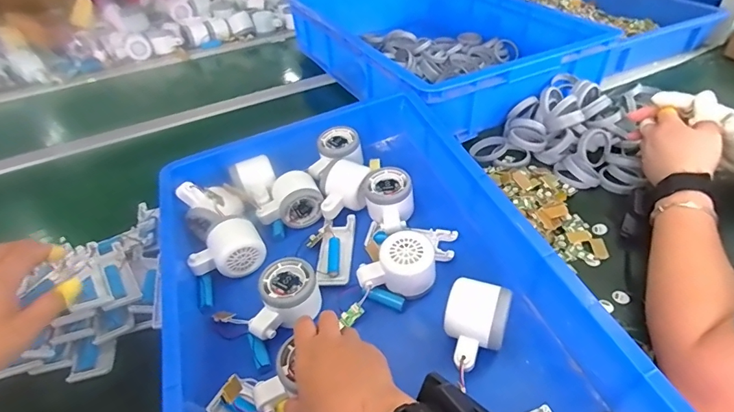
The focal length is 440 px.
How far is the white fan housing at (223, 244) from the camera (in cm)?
52.1
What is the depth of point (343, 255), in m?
0.526
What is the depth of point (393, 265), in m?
0.458
